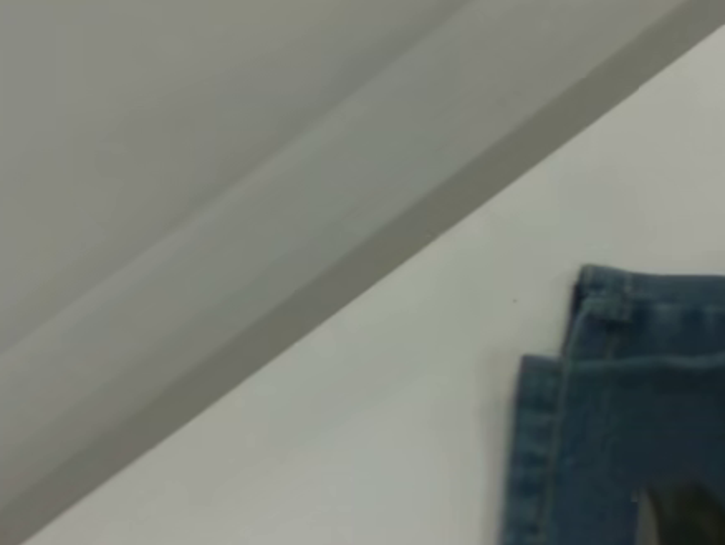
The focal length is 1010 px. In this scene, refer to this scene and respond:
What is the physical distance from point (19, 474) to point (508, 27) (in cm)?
30.6

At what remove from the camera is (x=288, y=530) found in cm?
40.6

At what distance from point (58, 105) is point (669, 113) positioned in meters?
0.27

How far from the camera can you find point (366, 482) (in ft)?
1.35

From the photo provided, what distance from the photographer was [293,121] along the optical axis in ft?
1.53

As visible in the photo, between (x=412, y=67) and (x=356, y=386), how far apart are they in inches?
6.18

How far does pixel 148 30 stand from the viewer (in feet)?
1.28

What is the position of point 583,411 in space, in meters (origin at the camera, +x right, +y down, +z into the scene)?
(0.090, 0.057, 0.408)

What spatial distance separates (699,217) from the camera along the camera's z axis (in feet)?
1.47

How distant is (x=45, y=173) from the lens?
40.9cm

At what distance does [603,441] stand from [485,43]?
0.21m

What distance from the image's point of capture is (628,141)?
471mm

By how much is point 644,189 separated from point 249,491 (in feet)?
0.72

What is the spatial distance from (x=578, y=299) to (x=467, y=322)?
0.163ft

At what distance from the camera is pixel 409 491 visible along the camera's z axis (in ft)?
1.33

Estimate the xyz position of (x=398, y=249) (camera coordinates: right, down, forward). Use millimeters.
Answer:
(17, -11, 472)

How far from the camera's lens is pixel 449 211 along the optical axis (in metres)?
0.48

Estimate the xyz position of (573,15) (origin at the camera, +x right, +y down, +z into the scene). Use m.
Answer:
(0.107, -0.130, 0.518)
